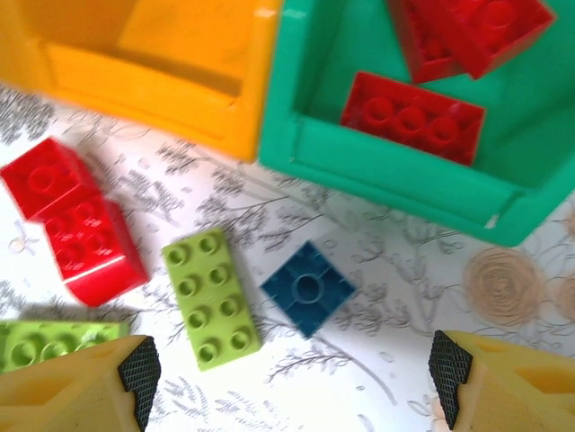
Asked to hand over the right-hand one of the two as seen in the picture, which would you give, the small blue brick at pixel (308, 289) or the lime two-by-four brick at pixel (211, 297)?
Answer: the small blue brick
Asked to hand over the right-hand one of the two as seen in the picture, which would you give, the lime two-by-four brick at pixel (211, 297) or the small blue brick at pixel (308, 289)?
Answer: the small blue brick
